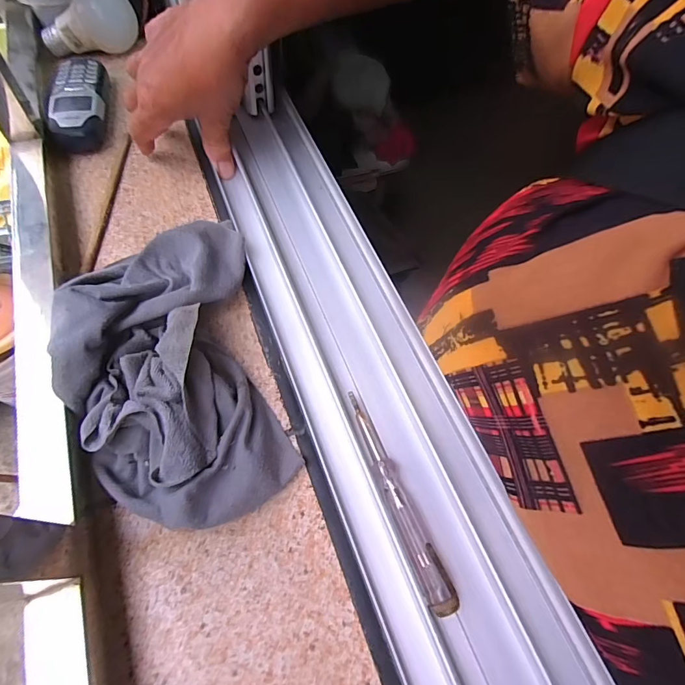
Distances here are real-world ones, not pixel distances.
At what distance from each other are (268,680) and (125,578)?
0.307ft

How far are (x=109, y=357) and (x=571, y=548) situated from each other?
0.261 metres

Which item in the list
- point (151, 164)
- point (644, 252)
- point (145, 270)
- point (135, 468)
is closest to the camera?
point (644, 252)

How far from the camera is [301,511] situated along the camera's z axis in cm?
23.7

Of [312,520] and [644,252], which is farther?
[312,520]

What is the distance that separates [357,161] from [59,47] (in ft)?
2.255

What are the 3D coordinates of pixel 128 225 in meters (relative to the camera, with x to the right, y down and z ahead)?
(-0.181, -0.099, 0.337)

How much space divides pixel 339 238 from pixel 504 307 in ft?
0.569

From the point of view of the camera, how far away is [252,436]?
0.240 meters

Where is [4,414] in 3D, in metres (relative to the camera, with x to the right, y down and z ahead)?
(-1.084, 0.232, 1.280)

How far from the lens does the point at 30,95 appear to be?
14.39 inches

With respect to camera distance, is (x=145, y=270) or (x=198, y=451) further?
(x=145, y=270)

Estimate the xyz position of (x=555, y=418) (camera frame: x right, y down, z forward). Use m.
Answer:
(0.086, 0.031, 0.162)

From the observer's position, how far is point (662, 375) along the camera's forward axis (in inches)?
5.40

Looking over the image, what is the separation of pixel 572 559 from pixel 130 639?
221 mm

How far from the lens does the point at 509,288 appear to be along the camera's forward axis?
169 mm

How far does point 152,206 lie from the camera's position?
347mm

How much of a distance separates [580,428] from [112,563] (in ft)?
0.820

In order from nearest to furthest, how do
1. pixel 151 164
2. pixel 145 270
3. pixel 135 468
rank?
pixel 135 468, pixel 145 270, pixel 151 164

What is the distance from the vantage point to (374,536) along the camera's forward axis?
23.2 centimetres

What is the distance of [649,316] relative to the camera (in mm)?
136

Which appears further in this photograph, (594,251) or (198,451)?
(198,451)

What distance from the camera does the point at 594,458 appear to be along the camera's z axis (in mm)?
153
